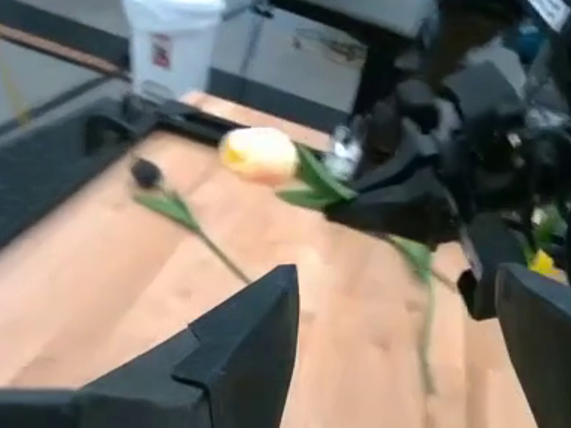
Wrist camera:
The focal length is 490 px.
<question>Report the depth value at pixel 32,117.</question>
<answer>251.8cm</answer>
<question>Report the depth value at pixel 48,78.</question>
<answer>286.3cm</answer>
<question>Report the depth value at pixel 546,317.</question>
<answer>7.9cm</answer>
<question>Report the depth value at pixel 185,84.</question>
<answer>272.5cm</answer>
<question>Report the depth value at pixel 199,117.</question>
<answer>88.8cm</answer>
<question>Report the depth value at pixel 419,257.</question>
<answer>70.0cm</answer>
